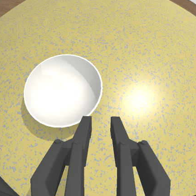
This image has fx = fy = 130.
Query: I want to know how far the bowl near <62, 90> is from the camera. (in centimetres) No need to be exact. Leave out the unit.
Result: 29
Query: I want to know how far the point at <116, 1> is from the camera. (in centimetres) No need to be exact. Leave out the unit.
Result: 48
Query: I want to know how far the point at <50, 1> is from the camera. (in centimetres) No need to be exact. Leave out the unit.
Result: 46
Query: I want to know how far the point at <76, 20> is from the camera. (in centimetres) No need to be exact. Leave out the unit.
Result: 40
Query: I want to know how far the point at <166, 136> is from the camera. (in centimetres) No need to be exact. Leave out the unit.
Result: 26
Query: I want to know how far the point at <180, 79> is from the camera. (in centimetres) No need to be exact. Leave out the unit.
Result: 33
